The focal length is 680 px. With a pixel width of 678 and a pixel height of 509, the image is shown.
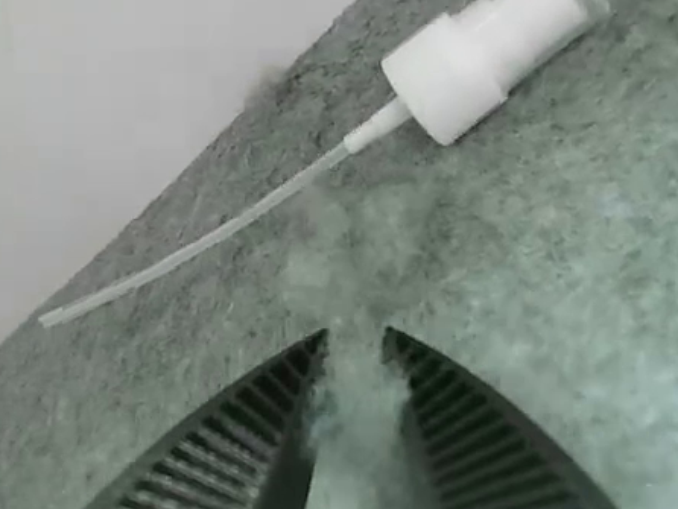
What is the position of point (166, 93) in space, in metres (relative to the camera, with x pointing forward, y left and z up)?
(0.210, 0.053, 0.049)

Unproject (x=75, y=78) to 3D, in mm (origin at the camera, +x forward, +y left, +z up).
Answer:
(200, 76, 51)

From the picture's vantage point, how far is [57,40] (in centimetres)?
19.0

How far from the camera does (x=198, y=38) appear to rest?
0.200 meters

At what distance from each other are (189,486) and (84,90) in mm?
146

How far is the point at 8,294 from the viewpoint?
25.1 centimetres

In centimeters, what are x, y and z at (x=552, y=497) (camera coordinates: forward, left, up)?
(8.7, -2.7, -3.1)

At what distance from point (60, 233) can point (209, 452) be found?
0.161 m

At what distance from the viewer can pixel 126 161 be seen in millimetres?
223

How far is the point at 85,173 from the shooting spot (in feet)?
0.732

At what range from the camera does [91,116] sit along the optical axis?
0.687ft

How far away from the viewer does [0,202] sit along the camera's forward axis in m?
0.224

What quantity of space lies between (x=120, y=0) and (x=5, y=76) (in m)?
0.040

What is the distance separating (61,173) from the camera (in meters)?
0.221

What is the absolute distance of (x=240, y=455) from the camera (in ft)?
0.329
